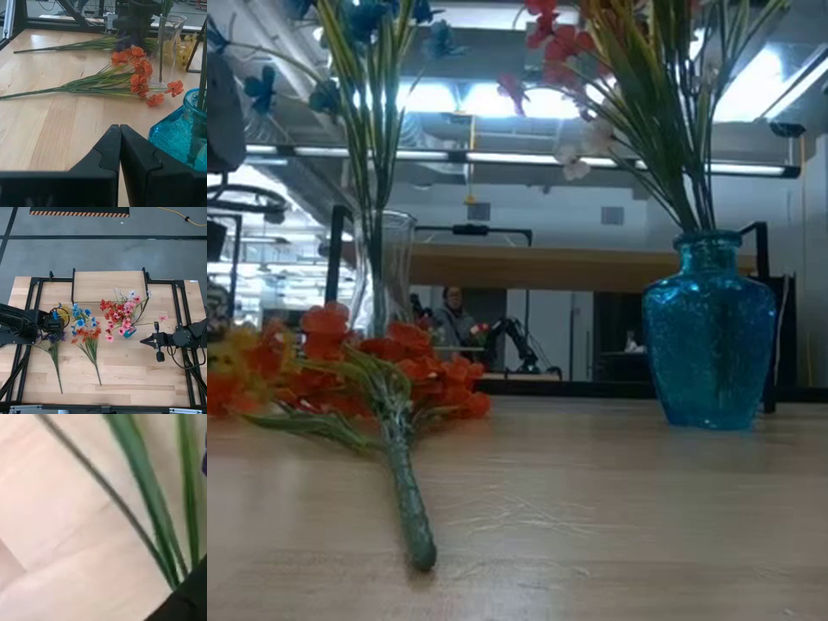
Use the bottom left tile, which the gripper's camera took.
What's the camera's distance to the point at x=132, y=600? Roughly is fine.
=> 13cm
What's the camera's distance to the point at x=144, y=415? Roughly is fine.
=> 12cm
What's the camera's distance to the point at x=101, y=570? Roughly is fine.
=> 13cm
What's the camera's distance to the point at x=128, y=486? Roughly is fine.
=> 12cm
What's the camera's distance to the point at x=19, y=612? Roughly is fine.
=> 14cm
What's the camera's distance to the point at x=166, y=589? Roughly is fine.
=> 12cm
